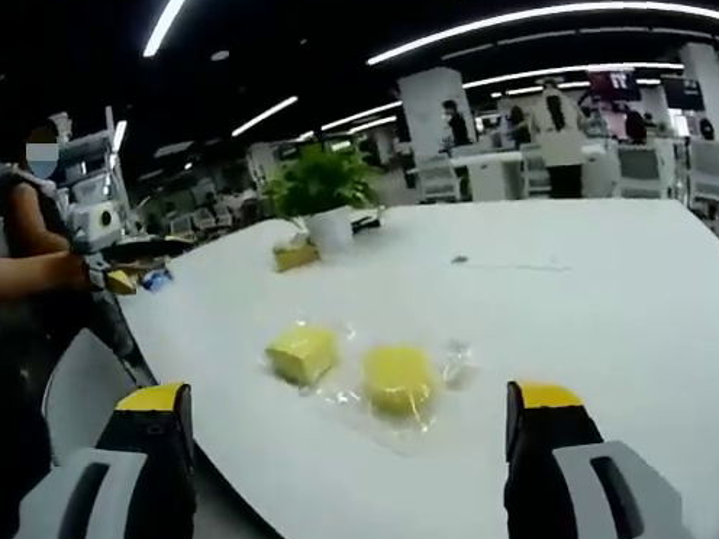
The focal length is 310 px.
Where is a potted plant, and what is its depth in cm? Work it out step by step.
Pixel: (318, 191)
Edges: (302, 219), (362, 158)
Apparent size = √((362 − 302)² + (219 − 158)²) = 86 px
True size ≈ 26.3 cm
Depth = focal length × true size / apparent size = 310 × 26.3 / 86 = 94.8 cm
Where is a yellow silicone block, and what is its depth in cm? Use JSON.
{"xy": [305, 352], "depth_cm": 38.4}
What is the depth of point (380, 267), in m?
0.72
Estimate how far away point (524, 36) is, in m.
3.42
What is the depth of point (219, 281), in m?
0.94
